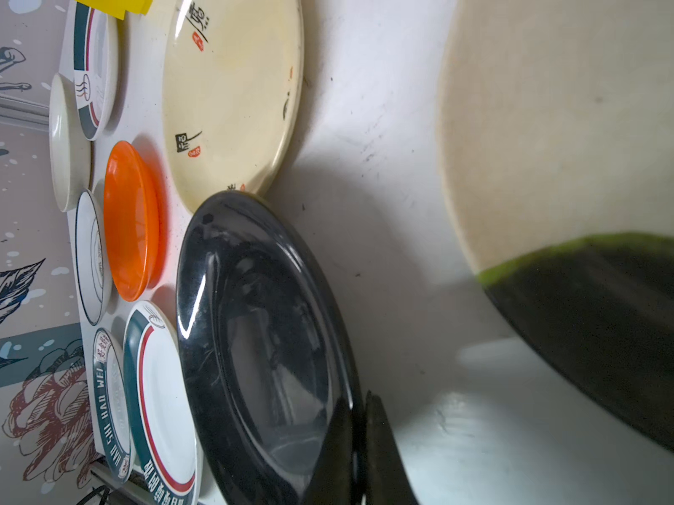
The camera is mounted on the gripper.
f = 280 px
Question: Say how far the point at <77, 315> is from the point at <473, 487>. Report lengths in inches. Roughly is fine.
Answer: Approx. 34 inches

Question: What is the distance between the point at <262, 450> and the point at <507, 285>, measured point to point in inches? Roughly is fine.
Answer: Approx. 6 inches

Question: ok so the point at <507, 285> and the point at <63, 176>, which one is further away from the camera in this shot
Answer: The point at <63, 176>

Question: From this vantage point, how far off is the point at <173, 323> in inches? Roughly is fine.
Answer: Approx. 11 inches

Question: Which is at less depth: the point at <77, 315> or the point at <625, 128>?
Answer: The point at <625, 128>

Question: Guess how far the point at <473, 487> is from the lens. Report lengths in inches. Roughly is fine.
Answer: Approx. 4 inches

